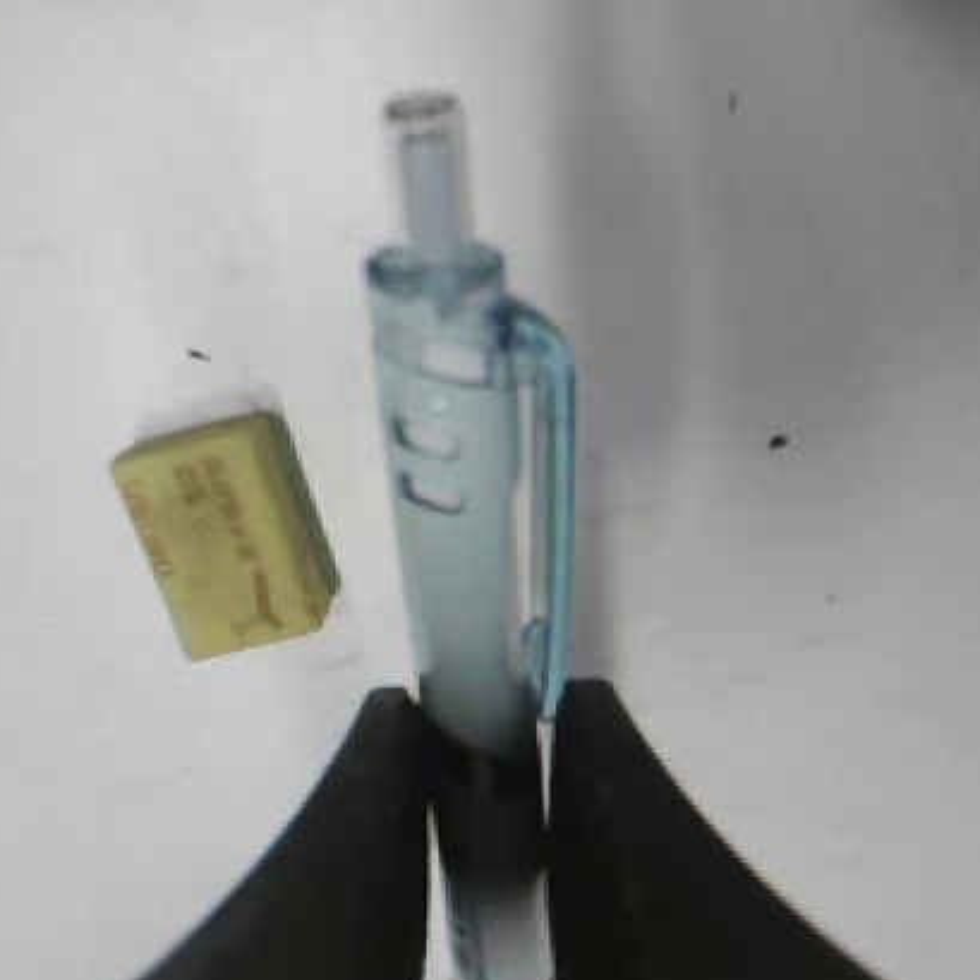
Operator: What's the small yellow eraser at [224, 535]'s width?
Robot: 1.0 inches
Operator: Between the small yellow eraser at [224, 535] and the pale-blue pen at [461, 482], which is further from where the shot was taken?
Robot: The small yellow eraser
